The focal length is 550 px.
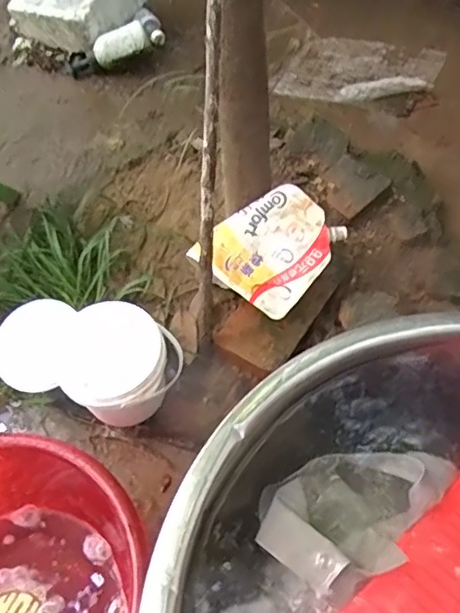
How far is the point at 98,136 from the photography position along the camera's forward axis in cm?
116.6

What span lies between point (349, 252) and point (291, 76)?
55.2 cm

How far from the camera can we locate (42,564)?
66.0 centimetres

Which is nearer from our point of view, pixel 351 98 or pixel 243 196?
pixel 243 196

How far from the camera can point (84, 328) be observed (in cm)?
69.0

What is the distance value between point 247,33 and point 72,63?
0.834 meters

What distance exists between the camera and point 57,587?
0.643 metres

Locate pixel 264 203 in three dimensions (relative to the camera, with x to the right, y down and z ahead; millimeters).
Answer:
(50, -146, 785)

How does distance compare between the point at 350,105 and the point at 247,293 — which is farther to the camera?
the point at 350,105

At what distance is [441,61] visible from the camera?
1222 millimetres

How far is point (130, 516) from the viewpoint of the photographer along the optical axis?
0.570m

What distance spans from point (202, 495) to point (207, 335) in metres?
0.289

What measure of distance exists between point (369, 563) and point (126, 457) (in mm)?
343

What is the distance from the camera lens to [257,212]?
30.92 inches

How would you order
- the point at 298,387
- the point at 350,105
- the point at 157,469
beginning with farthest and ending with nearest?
the point at 350,105 → the point at 157,469 → the point at 298,387

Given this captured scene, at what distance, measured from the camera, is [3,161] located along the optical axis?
1.266 meters

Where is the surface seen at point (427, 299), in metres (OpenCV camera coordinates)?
(0.296, -0.010, 0.822)

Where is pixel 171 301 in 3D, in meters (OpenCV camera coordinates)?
(-0.086, -0.007, 0.816)

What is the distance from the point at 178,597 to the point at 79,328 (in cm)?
34.7

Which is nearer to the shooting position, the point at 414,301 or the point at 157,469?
the point at 157,469

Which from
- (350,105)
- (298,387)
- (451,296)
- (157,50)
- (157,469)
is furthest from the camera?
(157,50)

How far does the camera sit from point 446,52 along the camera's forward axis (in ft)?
4.117

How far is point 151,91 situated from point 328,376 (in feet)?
2.765
